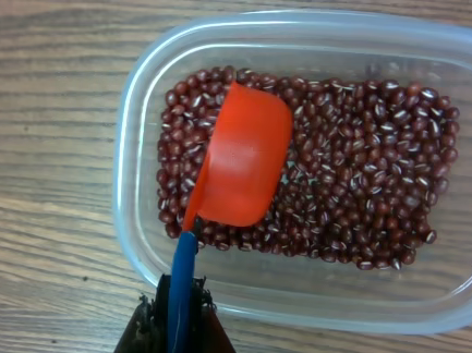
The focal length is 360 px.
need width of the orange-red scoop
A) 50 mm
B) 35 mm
B) 35 mm
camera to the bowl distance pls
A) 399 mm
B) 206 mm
B) 206 mm
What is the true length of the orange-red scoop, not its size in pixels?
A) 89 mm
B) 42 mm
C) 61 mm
C) 61 mm
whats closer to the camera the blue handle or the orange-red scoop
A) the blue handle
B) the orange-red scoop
A) the blue handle
